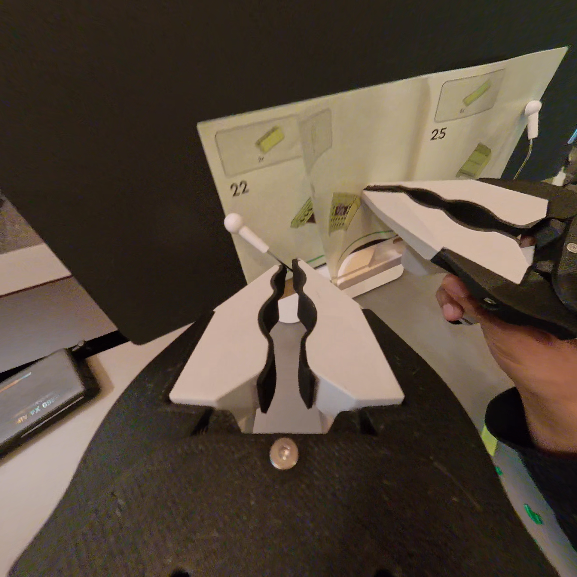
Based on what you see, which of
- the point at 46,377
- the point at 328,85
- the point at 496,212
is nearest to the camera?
the point at 328,85

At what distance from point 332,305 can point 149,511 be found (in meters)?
0.077

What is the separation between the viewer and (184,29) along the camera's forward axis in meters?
0.089

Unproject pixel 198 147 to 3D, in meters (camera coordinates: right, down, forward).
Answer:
(-0.042, -0.066, 0.112)

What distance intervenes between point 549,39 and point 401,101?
0.122m

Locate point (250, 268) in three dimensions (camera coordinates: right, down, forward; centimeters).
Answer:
(-2.5, -1.3, 15.9)

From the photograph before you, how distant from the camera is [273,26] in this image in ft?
0.326

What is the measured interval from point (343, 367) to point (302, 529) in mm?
39

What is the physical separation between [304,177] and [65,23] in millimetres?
104

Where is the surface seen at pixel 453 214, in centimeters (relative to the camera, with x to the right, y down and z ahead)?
(10.6, -4.8, 15.6)

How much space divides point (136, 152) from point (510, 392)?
33.9 centimetres

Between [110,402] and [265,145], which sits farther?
[110,402]

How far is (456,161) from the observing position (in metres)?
0.186

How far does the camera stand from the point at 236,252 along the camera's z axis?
5.92 inches

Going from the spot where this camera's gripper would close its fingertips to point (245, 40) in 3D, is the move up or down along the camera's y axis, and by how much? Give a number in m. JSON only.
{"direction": "up", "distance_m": 0.086}

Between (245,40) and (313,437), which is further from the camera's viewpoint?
(245,40)

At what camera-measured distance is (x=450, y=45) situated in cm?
13.4

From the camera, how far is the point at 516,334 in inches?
5.96

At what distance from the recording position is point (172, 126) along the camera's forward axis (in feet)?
0.342

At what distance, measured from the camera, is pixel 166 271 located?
13.8 centimetres

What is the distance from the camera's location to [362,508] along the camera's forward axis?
43 mm

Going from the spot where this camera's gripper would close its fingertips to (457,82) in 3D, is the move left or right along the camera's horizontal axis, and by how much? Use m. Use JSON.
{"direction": "right", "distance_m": 0.103}

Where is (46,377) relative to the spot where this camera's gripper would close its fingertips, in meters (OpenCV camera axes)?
(-0.240, 0.103, 0.087)

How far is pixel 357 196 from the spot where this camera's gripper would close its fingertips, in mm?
69

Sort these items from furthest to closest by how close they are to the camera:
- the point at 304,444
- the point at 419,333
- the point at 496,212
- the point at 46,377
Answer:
the point at 419,333, the point at 46,377, the point at 496,212, the point at 304,444

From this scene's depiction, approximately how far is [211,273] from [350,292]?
0.777ft

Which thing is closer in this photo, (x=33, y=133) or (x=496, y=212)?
(x=33, y=133)
